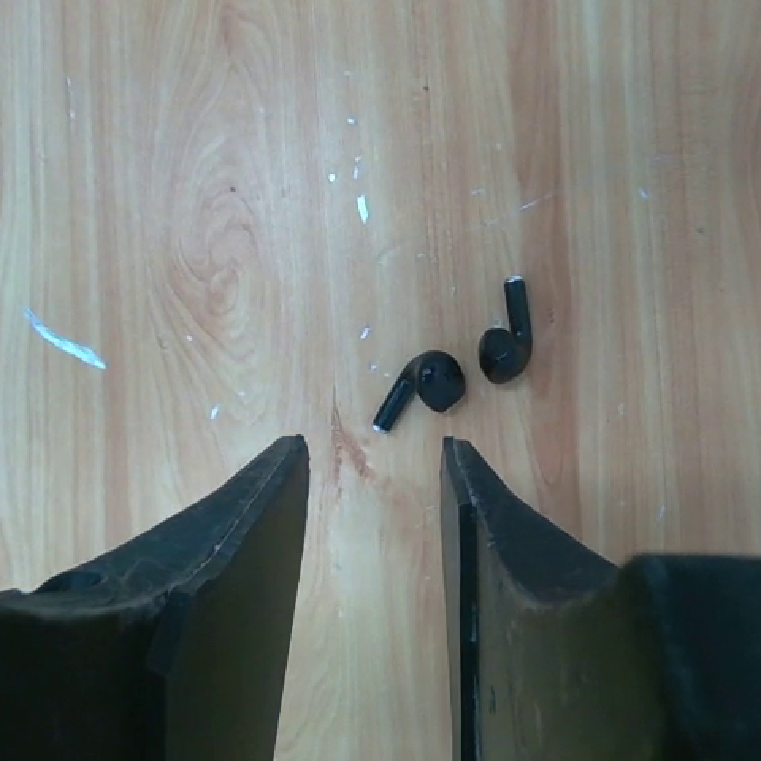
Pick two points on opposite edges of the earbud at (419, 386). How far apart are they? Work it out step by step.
True size ≈ 2.5 cm
Edges: (384, 400), (461, 371)
Apparent size = sqrt((461 - 384)^2 + (400 - 371)^2) = 82 px
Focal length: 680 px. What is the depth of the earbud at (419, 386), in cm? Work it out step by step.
Depth = focal length * true size / apparent size = 680 * 2.5 / 82 = 20.7 cm
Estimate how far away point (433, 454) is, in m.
0.209
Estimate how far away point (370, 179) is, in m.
0.209
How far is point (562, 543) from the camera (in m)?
0.087
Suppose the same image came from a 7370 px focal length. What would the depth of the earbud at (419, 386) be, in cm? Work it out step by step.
Depth = focal length * true size / apparent size = 7370 * 2.5 / 82 = 224.7 cm
